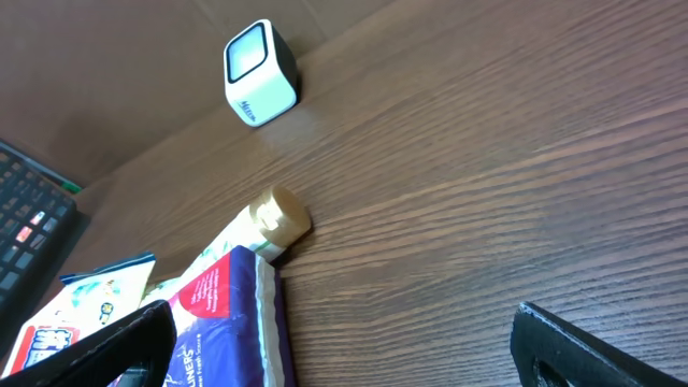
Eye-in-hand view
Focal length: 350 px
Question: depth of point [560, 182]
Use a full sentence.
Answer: Point [560, 182] lies at roughly 8.0in from the camera.

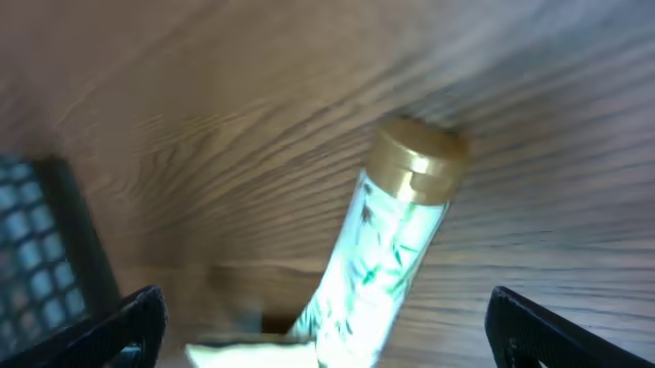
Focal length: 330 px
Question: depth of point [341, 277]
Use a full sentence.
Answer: Point [341, 277] lies at roughly 8.3in from the camera.

